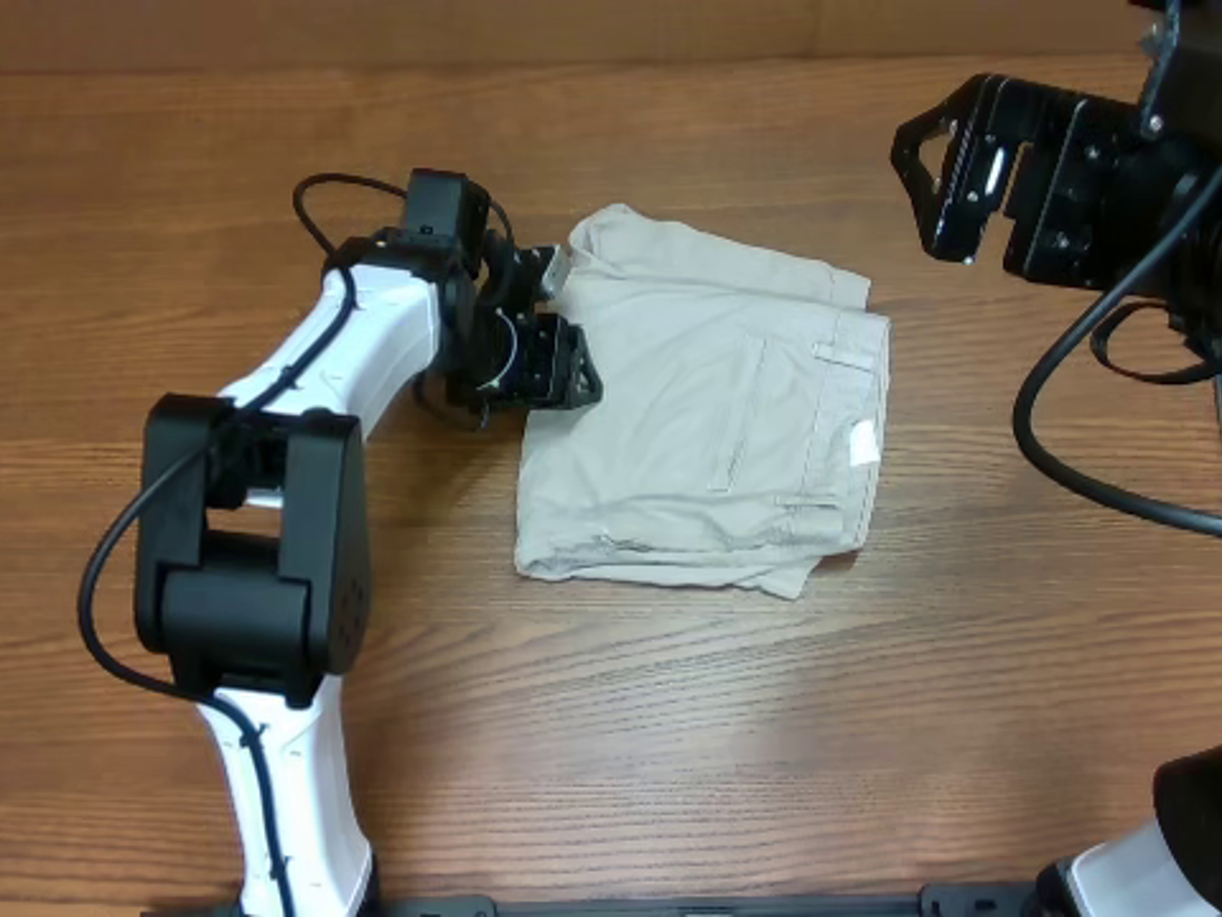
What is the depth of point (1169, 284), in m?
0.402
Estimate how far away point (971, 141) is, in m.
0.419
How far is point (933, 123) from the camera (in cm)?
45.9
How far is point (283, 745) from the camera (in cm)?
57.2
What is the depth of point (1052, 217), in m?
0.416
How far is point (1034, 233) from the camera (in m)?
0.418
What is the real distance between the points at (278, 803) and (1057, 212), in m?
0.465
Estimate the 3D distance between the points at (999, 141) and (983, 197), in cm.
2.0
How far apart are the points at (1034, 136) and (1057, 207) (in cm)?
2.8
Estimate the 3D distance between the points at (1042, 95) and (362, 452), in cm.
32.4
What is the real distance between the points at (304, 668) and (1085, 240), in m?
0.378
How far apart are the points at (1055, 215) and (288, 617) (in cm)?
36.1
